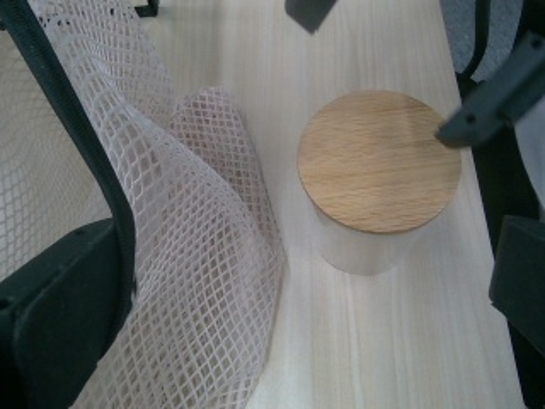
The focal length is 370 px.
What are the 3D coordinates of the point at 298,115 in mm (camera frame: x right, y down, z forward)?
(19, -65, 268)

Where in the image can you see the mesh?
(196,247)

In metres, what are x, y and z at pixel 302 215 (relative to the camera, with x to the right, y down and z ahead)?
(0.019, 0.007, 0.238)

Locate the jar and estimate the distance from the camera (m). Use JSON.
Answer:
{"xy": [378, 161], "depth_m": 0.153}

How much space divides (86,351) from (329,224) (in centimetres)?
10.6

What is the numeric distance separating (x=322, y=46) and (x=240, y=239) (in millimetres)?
168

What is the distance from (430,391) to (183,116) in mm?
227

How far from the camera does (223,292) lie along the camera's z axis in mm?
220

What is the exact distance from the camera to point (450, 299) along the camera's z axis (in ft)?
0.682

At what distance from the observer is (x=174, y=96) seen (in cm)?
28.4

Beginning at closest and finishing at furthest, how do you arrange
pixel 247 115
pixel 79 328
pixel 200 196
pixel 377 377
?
pixel 79 328 → pixel 377 377 → pixel 200 196 → pixel 247 115

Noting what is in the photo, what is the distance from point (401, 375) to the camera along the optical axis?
19.6cm

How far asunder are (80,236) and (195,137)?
7.59 inches

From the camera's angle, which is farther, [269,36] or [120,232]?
[269,36]

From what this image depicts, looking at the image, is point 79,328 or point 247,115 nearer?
point 79,328

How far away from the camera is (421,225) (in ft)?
0.464

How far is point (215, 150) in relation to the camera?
25.7cm

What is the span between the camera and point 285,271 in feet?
0.742

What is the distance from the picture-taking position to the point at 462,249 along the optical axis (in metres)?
0.218
